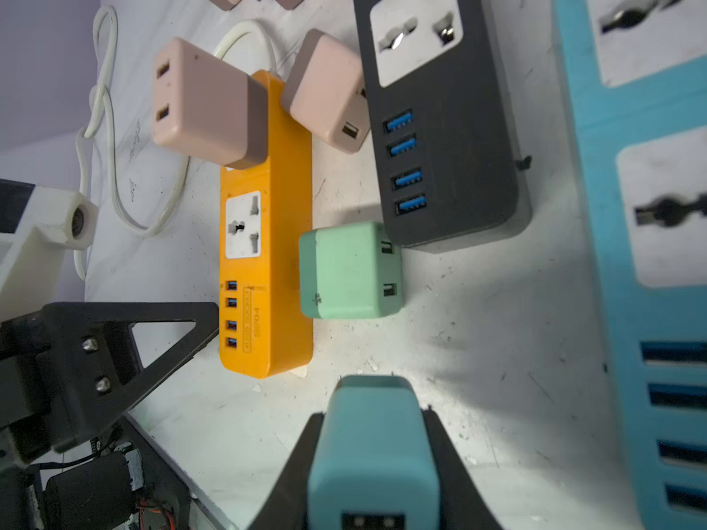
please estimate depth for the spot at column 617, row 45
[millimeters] 73 millimeters
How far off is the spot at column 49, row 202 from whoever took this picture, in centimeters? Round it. 19 centimeters
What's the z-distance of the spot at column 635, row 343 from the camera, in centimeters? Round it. 7 centimeters
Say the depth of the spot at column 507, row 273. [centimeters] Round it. 12 centimeters
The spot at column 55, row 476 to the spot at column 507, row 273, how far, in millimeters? 391 millimeters
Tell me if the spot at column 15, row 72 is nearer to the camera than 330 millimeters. nope
